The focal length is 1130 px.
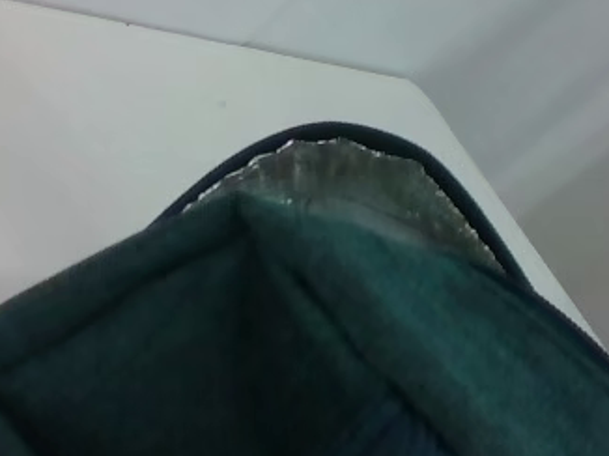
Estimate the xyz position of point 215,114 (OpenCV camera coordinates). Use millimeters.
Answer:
(-50, -63, 637)

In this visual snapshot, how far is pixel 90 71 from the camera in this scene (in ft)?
1.84

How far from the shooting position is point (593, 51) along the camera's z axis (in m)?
1.11

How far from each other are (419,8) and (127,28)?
0.24 metres

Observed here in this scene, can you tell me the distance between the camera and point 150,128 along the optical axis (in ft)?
1.88

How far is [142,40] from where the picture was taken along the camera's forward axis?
623 mm

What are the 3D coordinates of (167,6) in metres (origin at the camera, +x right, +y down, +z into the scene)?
(-0.073, -0.118, 0.609)

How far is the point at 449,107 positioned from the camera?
1029 millimetres

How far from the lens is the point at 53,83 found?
1.736 ft

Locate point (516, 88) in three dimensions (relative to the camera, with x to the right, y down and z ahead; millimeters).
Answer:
(203, -133, 1087)

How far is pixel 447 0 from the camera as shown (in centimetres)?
79.8

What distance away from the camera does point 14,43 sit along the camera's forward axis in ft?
1.72

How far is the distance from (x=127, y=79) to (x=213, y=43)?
116mm

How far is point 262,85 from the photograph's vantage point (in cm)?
70.9

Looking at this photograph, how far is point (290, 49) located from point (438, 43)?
175 mm
